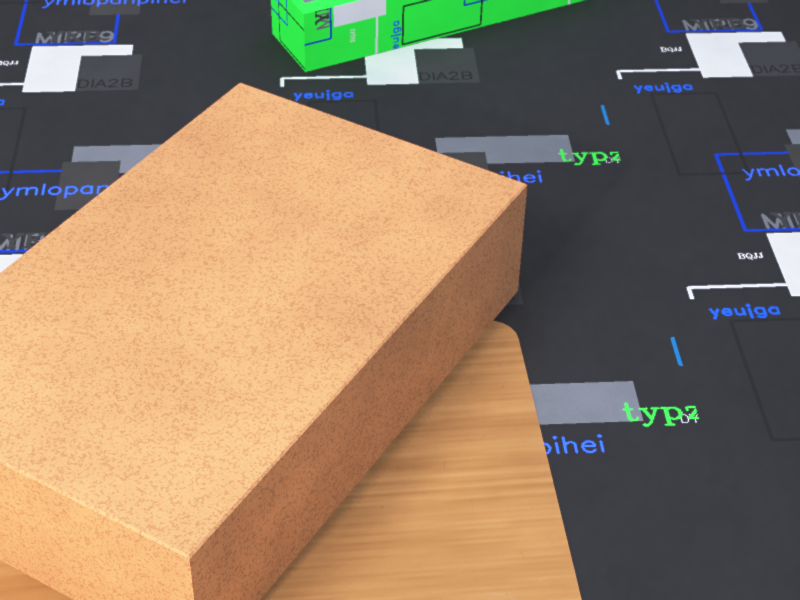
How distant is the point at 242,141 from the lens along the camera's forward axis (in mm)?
634

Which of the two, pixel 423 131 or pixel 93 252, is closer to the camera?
pixel 93 252

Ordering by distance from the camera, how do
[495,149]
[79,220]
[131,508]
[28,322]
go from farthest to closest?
[495,149], [79,220], [28,322], [131,508]

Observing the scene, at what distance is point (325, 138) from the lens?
2.088ft

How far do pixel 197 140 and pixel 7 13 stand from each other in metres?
0.25

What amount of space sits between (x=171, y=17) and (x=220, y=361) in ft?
1.14

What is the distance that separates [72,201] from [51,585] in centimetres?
22.8

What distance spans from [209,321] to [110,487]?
8.5 cm

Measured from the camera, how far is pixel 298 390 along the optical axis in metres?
0.52

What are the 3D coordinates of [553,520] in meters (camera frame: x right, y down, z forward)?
(0.057, 0.081, 0.555)

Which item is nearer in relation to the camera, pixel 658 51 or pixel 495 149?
pixel 495 149

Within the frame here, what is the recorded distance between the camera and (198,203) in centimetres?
60.0

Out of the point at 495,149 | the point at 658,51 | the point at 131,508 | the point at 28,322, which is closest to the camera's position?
the point at 131,508

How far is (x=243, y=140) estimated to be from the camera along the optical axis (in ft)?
2.08

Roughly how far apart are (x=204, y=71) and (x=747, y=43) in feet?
0.96

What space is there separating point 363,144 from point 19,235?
0.17 meters

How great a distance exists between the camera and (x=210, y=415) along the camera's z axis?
0.51 meters

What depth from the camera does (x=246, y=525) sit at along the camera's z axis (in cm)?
49.2

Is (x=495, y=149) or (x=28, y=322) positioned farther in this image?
(x=495, y=149)

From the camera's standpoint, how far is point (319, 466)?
528 mm

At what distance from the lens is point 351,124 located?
0.65 meters

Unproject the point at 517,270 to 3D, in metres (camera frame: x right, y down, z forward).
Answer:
(0.050, -0.013, 0.642)

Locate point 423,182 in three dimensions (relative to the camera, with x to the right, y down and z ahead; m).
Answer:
(0.010, -0.048, 0.614)
